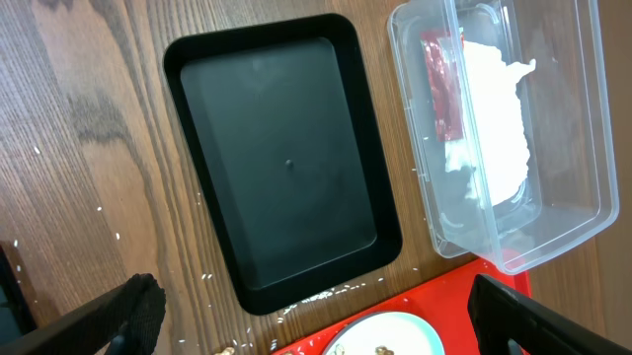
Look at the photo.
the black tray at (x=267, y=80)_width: 19.5 cm
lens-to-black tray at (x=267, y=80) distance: 33.8 cm
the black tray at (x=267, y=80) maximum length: 28.2 cm
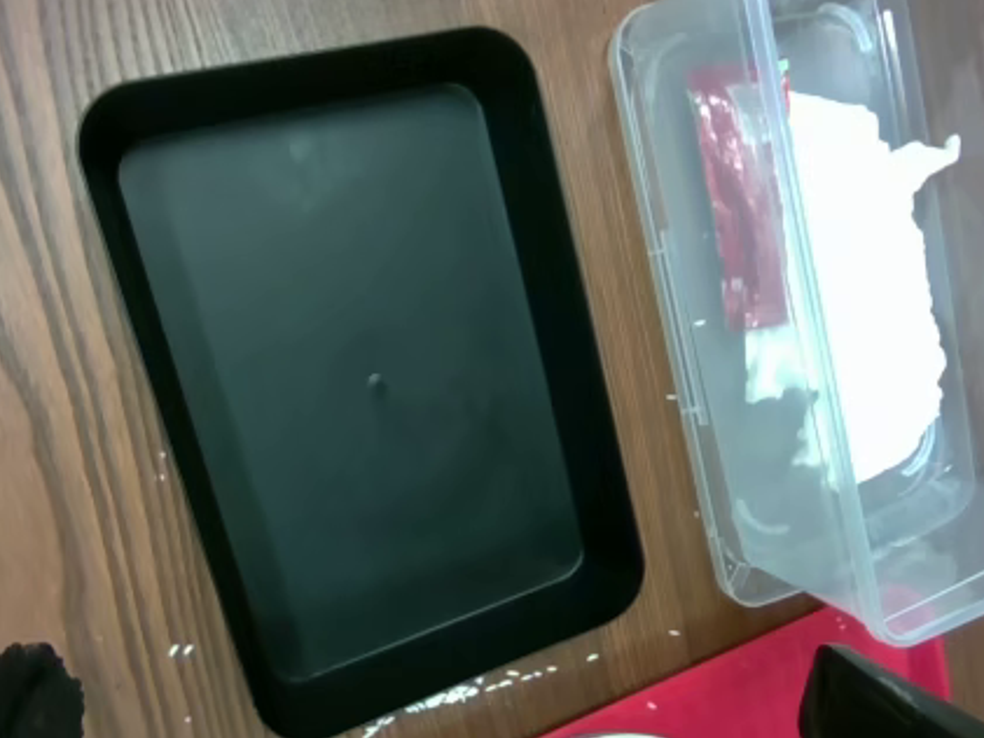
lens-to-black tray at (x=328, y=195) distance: 33.9 cm
